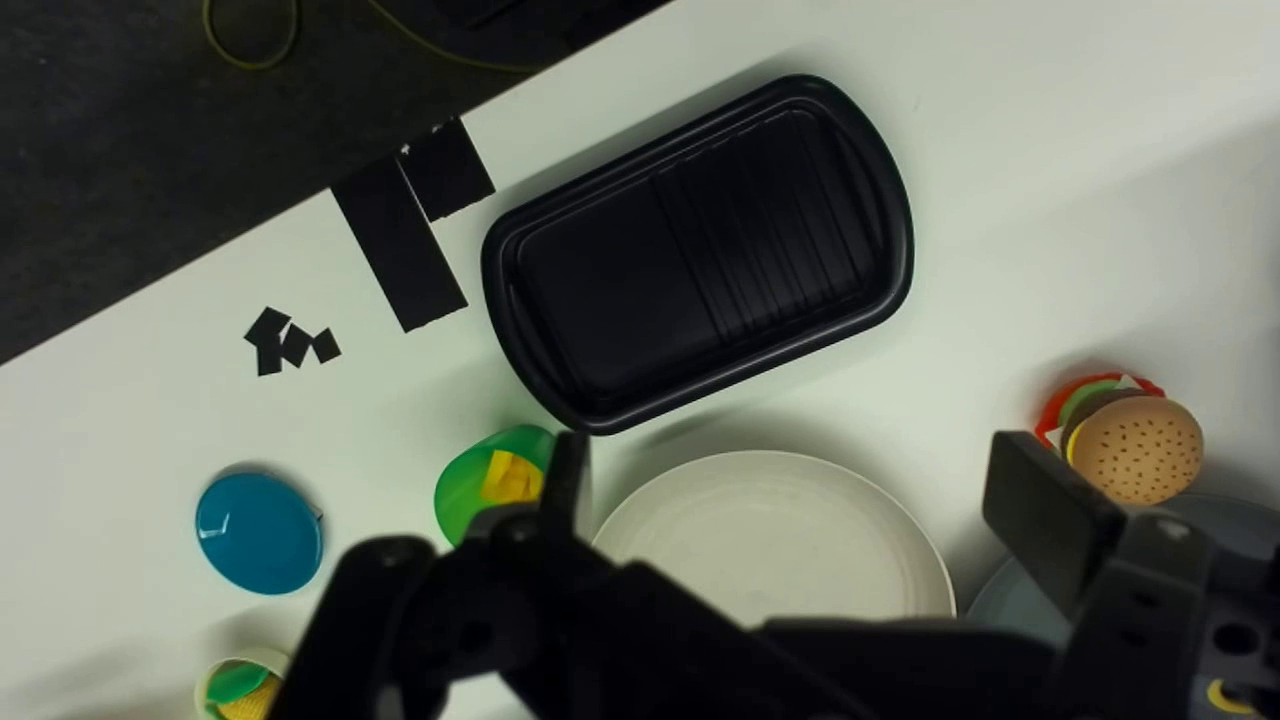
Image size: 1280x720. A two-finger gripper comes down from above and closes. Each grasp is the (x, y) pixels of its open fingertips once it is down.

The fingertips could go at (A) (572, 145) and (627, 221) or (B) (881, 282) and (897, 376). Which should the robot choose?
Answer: A

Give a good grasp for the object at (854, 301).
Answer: [[723, 333], [748, 388]]

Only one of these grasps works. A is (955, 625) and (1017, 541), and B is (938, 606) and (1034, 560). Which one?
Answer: A

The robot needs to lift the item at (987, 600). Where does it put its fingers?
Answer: [[966, 610], [1007, 558]]

